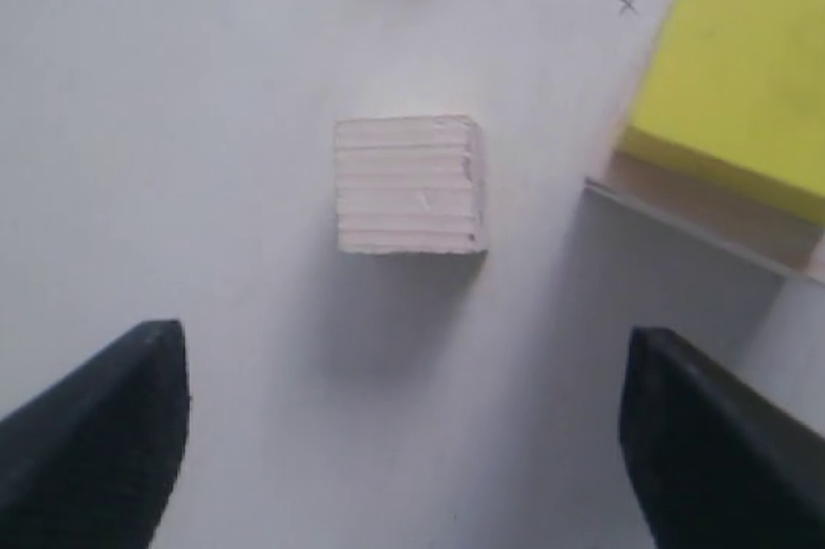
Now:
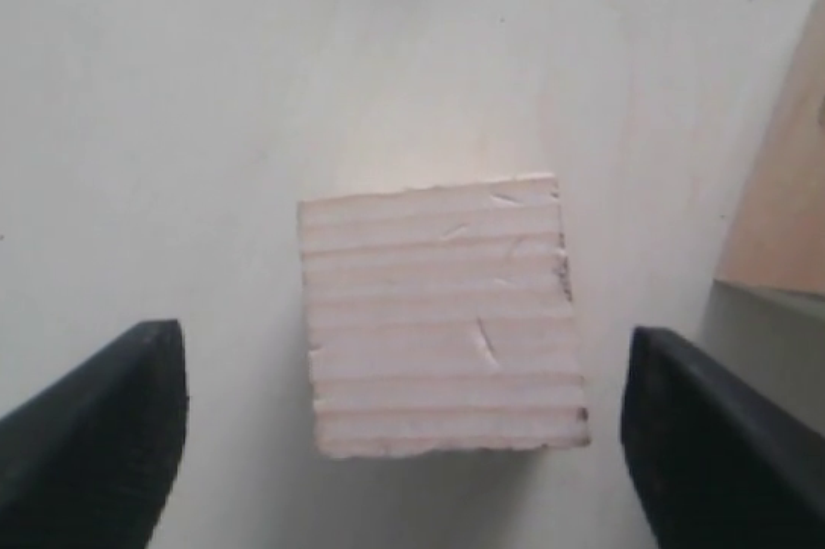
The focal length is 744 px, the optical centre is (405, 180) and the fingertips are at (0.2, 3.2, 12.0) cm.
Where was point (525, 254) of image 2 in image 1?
[449, 154]
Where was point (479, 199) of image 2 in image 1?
[427, 124]
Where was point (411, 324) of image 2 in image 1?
[388, 188]
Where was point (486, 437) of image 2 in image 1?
[421, 246]
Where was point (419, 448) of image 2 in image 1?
[388, 249]
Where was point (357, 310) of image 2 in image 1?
[361, 179]
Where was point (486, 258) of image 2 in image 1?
[429, 156]
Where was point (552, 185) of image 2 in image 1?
[466, 119]
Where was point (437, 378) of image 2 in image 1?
[399, 215]
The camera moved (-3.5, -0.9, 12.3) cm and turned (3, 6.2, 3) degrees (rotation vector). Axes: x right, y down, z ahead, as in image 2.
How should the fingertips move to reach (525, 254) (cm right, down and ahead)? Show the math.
Match in image 1: (449, 154)
Lens distortion: small
With the camera's turn undone = (449, 154) rotated by (-3, -6.2, -3) degrees = (368, 193)
Shift in x = 368 - 525 = -157 px
Pixels from centre = 368 - 405 = -37 px
Depth = (focal length × move right - pixels from centre × move ahead) / shift = (744 × (-3.5) - (-37) × 12.3) / (-157) = (-2604 - (-455.1)) / (-157) = -2148.9 / (-157) = 13.7 cm
Right of the camera = (x - centre x) × depth / focal length = (525 - 405) × 13.7 / 744 = 2.2 cm
Down from the camera = (y - centre y) × depth / focal length = (254 - 180) × 13.7 / 744 = 1.4 cm
From the fingertips = (right, down, depth) - fingertips = (2.2, 1.4, 13.7) - (0.2, 3.2, 12.0) = (2.0, -1.8, 1.7) cm
Between the fingers? no
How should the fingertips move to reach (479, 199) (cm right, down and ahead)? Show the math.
Match in image 1: (427, 124)
Lens distortion: small
With the camera's turn undone = (427, 124) rotated by (-3, -6.2, -3) degrees = (344, 164)
Shift in x = 344 - 479 = -135 px
Pixels from centre = 344 - 405 = -61 px
Depth = (focal length × move right - pixels from centre × move ahead) / shift = (744 × (-3.5) - (-61) × 12.3) / (-135) = (-2604 - (-750.3)) / (-135) = -1853.7 / (-135) = 13.7 cm
Right of the camera = (x - centre x) × depth / focal length = (479 - 405) × 13.7 / 744 = 1.4 cm
Down from the camera = (y - centre y) × depth / focal length = (199 - 180) × 13.7 / 744 = 0.3 cm
From the fingertips = (right, down, depth) - fingertips = (1.4, 0.3, 13.7) - (0.2, 3.2, 12.0) = (1.2, -2.9, 1.7) cm
Between the fingers? no
